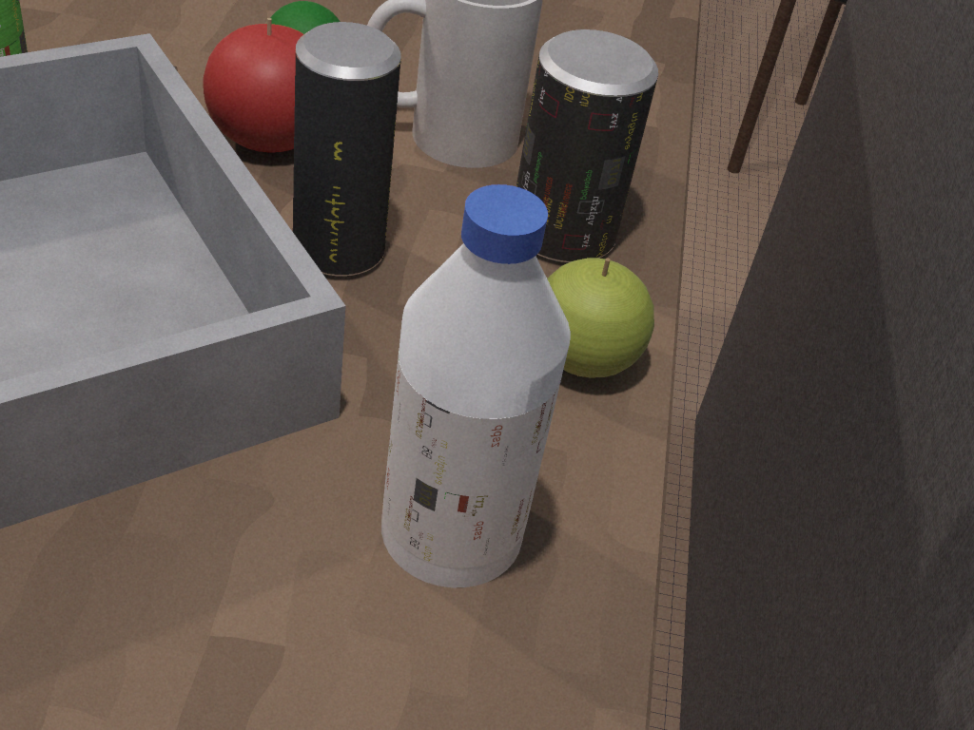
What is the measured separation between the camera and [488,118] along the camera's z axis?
0.740 meters

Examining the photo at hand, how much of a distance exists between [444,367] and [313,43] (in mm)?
232

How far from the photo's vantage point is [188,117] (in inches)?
24.93

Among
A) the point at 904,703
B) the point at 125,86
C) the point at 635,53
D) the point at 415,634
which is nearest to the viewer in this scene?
the point at 415,634

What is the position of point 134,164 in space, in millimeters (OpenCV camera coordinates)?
(-214, -122, 716)

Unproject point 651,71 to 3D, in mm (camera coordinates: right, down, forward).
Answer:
(89, -158, 637)

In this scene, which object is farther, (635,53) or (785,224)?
(785,224)

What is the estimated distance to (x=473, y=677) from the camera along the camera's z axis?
49.6 centimetres

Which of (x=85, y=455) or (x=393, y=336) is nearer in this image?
(x=85, y=455)

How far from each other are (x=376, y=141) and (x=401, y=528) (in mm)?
211

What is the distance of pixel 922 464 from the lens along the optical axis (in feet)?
2.789

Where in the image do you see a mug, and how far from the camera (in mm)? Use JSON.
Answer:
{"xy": [469, 76], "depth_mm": 718}

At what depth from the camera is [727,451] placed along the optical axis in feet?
5.315

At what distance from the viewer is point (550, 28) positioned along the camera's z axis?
91.2cm

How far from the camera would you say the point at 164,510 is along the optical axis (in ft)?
1.763

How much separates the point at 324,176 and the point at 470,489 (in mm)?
219

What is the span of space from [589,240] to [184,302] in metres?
0.233

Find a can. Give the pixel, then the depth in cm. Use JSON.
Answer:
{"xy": [585, 138], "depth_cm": 64.0}

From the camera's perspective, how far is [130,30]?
0.832m
